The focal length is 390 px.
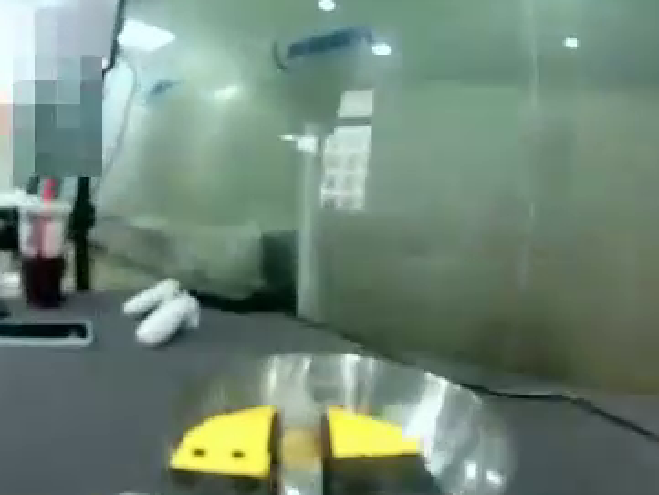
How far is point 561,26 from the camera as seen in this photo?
42.0cm

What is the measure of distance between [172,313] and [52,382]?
21.6 centimetres

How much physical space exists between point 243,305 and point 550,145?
1.921 feet

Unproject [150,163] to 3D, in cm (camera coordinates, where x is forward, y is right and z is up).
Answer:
(106.1, -54.2, 25.5)

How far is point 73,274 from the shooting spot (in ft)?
2.616

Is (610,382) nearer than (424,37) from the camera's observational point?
Yes

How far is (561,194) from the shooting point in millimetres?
457

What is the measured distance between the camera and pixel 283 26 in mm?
729

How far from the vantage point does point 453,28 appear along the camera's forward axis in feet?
1.720

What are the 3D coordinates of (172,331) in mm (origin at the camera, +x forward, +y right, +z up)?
(502, -220, -120)

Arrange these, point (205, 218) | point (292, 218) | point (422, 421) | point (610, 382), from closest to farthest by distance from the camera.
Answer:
point (422, 421) < point (610, 382) < point (292, 218) < point (205, 218)

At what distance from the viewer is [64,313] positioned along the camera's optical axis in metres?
0.510

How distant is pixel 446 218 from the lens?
568 millimetres

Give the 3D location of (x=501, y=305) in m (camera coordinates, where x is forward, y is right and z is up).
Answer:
(0.520, 0.252, -0.086)

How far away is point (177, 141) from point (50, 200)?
50.2 centimetres

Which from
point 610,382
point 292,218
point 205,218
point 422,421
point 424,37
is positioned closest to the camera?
point 422,421

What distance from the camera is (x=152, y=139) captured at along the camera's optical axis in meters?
1.049

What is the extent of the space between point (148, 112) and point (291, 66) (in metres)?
0.604

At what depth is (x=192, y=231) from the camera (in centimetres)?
94.5

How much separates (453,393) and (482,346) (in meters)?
0.329

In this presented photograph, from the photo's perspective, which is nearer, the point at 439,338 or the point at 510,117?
the point at 510,117

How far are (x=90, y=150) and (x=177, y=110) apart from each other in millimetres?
288

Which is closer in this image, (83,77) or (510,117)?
(510,117)
